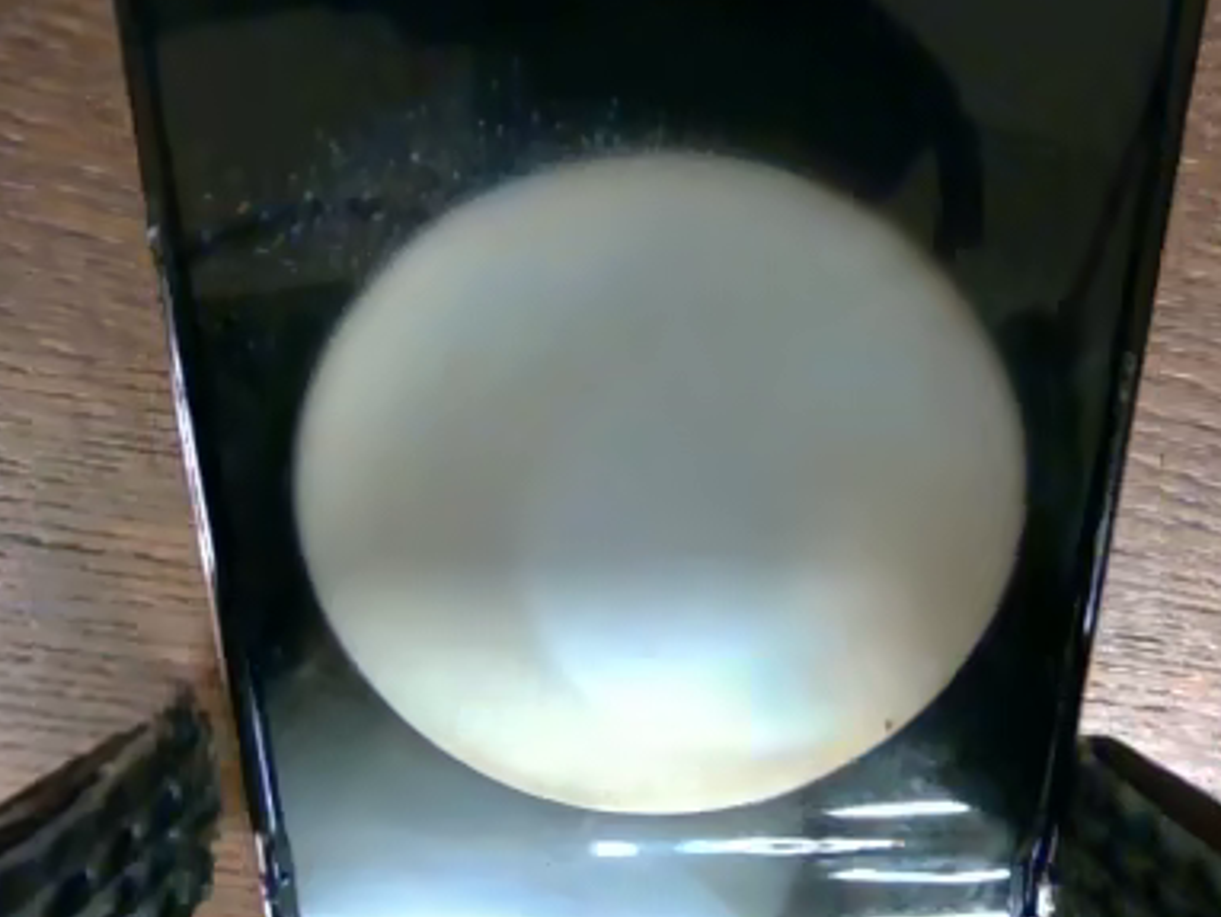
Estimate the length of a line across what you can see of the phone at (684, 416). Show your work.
Physical span ~ 7.8 cm
Opposite edges: (182, 415), (1131, 418)
Span in the image = sqrt((1131 - 182)**2 + (418 - 415)**2) = 949 px
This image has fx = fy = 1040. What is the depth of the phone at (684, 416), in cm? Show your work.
Depth = focal length * physical span / span in the image = 1040 * 7.8 / 949 = 8.5 cm
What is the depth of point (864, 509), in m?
0.083
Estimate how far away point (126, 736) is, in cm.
8.8
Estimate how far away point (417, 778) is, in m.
0.092
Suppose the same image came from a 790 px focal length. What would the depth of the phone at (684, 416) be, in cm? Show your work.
Depth = focal length * physical span / span in the image = 790 * 7.8 / 949 = 6.5 cm
